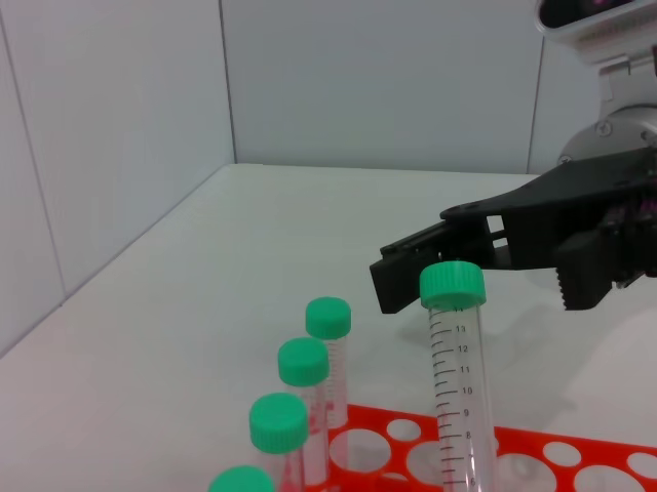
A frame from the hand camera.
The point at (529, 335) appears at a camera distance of 46 centimeters.
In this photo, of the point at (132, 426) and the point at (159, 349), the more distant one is the point at (159, 349).
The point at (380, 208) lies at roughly 68 centimeters from the camera.
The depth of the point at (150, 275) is 55 centimeters.
